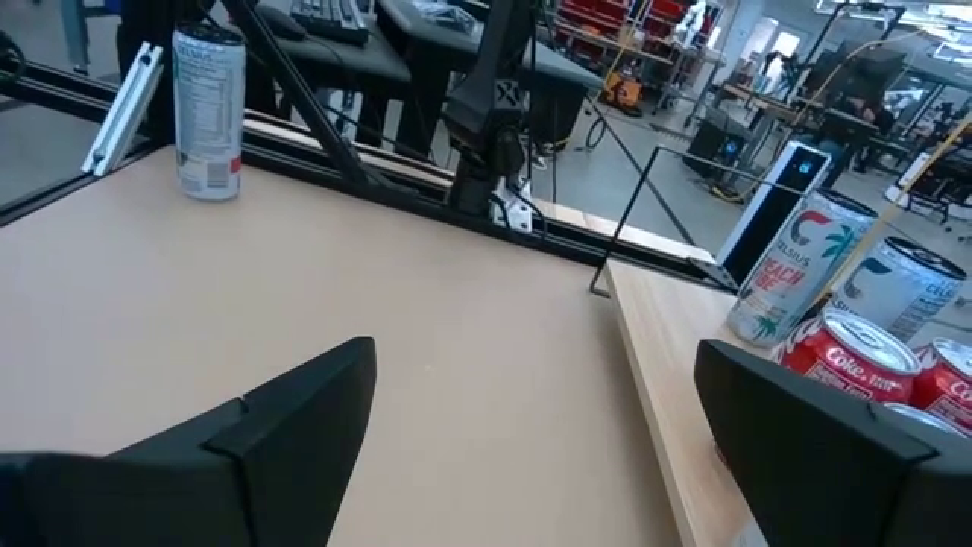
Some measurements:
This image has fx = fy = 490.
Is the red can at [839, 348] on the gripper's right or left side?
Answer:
For the red can at [839, 348], it's right.
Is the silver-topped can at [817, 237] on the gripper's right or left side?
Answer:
For the silver-topped can at [817, 237], it's right.
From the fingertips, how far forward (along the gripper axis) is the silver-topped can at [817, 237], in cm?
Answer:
About 32.1 centimeters.
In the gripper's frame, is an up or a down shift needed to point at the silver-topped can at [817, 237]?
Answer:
It's down.
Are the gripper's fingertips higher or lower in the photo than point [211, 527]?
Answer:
The gripper's fingertips are higher in the photo.
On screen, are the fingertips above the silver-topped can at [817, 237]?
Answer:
No.
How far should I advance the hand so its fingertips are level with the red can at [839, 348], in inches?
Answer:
About 5.8 inches.
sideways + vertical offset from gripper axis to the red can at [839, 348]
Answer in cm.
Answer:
Go 18.4 centimeters to the right and 7.9 centimeters down.
